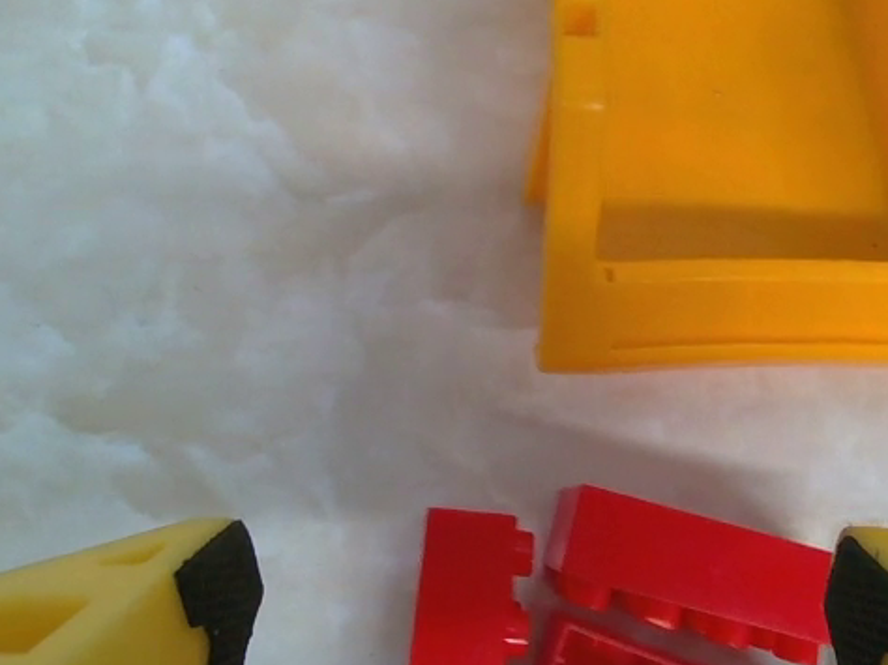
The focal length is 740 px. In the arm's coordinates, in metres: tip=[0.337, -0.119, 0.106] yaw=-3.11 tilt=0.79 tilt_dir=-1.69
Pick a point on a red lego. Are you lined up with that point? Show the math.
Red lego: at (469, 620)
Spot straight below the gripper: (493, 552)
Gap right in the picture: about -0.004 m
Gap up in the picture: about -0.013 m
Picture right, in the arm's axes = (cos(yaw), sin(yaw)) = (cos(-3.11), sin(-3.11)) = (-1.000, -0.032)
Picture up, in the arm's axes = (-sin(yaw), cos(yaw)) = (0.032, -1.000)
Move = gap right * picture right + gap up * picture up = -0.004 * (-1.000, -0.032) + (-0.013) * (0.032, -1.000) = (0.004, 0.013) m
Goal = tip + move = (0.337, -0.119) + (0.004, 0.013) = (0.341, -0.106) m
Distance to move = sqrt(0.004^2 + 0.013^2) = 0.014 m
Lined up (within 0.02 m)? 0.014 < 0.02, so yes
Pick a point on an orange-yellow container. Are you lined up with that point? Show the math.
Orange-yellow container: at (843, 130)
Spot straight below the gripper: (493, 552)
Gap right in the picture: about 0.108 m
Gap up in the picture: about 0.123 m
Picture right, in the arm's axes = (cos(yaw), sin(yaw)) = (cos(-3.11), sin(-3.11)) = (-1.000, -0.032)
Picture up, in the arm's axes = (-sin(yaw), cos(yaw)) = (0.032, -1.000)
Move = gap right * picture right + gap up * picture up = 0.108 * (-1.000, -0.032) + 0.123 * (0.032, -1.000) = (-0.104, -0.126) m
Goal = tip + move = (0.337, -0.119) + (-0.104, -0.126) = (0.233, -0.245) m
Distance to move = sqrt((-0.104)^2 + (-0.126)^2) = 0.163 m
Lined up (within 0.02 m)? 0.163 >= 0.02, so no
